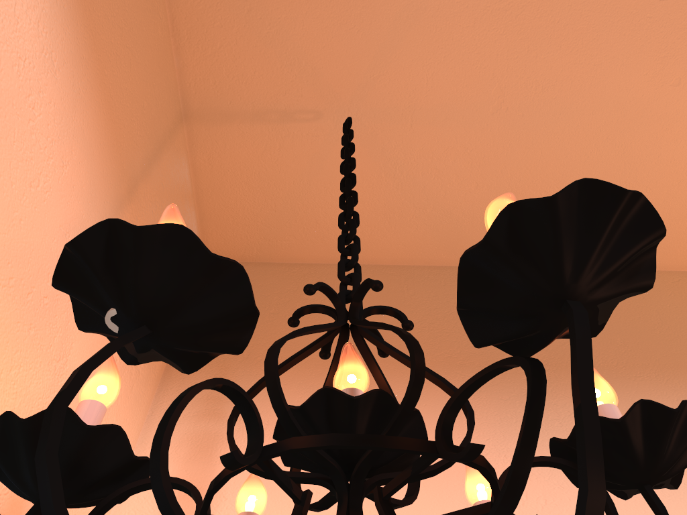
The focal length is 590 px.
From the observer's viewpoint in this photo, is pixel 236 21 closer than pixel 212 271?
No

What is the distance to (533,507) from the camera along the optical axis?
0.96 meters

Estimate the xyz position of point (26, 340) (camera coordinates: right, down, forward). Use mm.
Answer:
(-349, 66, 654)

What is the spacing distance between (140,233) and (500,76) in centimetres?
106

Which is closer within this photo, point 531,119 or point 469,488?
point 469,488

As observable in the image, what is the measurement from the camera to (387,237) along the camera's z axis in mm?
1483

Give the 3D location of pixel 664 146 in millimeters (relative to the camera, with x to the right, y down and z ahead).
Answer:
(719, -302, 1331)

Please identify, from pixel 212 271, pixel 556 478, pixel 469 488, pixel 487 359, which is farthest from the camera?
pixel 487 359

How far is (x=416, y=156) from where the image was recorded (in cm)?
135

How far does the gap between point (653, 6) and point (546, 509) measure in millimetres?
966

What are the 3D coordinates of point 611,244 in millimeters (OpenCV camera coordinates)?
(164, -23, 364)

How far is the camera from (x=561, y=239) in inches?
13.8

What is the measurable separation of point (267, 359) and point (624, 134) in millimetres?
1130

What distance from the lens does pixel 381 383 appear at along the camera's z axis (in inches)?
25.5

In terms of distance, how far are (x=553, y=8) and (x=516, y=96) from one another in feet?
0.58

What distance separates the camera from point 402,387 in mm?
1167

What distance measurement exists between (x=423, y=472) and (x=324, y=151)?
96 cm

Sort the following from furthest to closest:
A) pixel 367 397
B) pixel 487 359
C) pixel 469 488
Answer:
pixel 487 359, pixel 469 488, pixel 367 397

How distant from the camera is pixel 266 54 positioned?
1214mm

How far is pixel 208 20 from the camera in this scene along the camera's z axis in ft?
3.86

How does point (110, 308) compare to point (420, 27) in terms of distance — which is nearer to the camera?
point (110, 308)

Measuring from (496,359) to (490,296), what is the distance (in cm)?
92

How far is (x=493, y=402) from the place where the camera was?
3.74 ft
